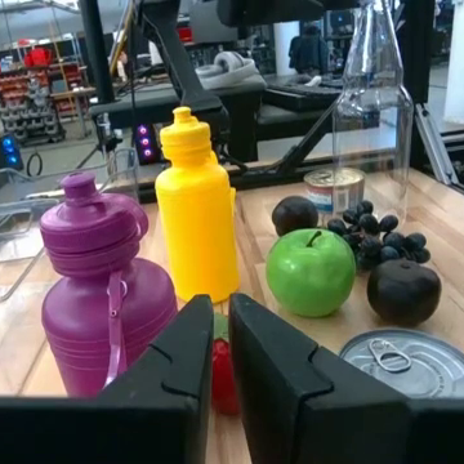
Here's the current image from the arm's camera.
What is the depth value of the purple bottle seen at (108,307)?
19.6 cm
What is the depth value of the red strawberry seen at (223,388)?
28.7 cm
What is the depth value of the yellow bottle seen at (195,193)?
38.3 cm
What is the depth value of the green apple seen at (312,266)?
35.9 cm
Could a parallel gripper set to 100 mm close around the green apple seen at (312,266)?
yes
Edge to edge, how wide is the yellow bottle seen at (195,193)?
7.2 cm
